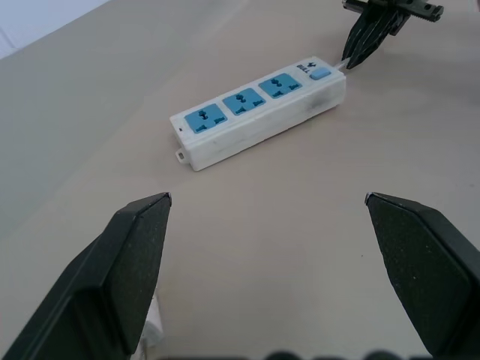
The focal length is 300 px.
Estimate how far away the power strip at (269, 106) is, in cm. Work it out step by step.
Actual size ≈ 17.2 cm
Opposite edges: (180, 145), (344, 74)
Size in pixels = √((344 - 180)² + (145 - 74)²) = 179 px
Depth = focal length × actual size / size in pixels = 300 × 17.2 / 179 = 28.8 cm
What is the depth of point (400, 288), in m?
0.08
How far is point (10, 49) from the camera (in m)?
0.53
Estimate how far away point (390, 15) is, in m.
0.31
